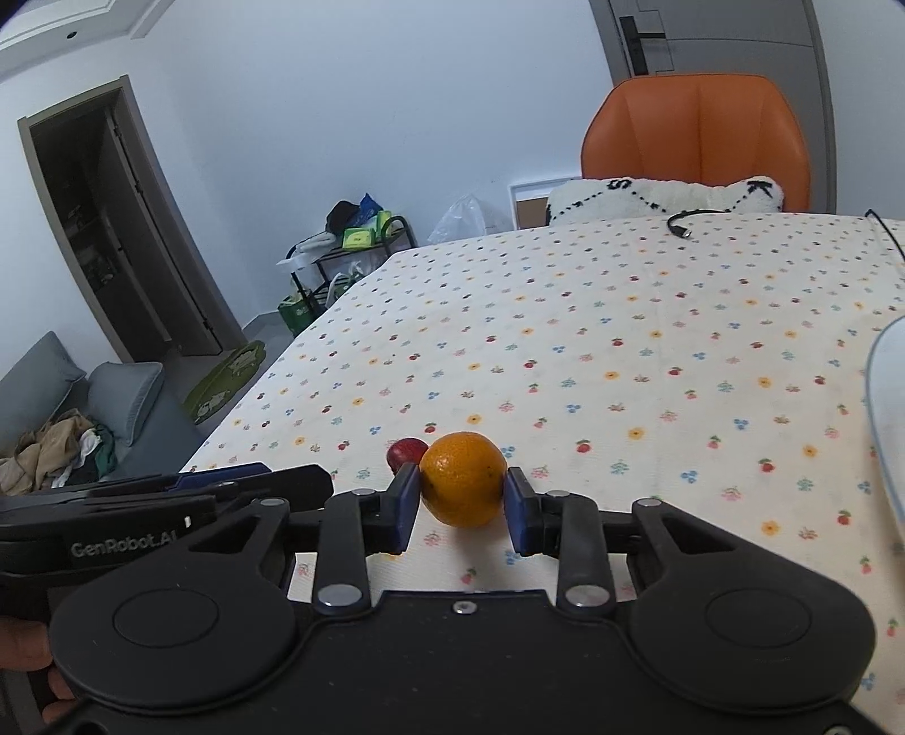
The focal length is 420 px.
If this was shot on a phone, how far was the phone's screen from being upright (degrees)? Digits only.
33

